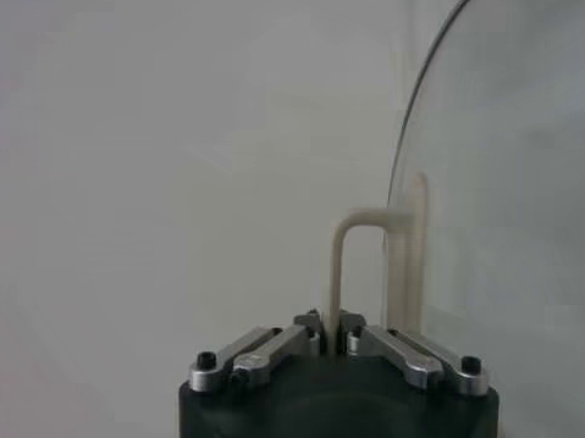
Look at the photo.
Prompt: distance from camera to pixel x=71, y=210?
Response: 540 mm

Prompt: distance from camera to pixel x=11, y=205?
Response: 539 mm

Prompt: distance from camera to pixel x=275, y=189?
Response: 540 mm

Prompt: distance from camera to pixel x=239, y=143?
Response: 542 mm

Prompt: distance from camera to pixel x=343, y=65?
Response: 546 mm

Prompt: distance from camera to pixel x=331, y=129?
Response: 543 mm

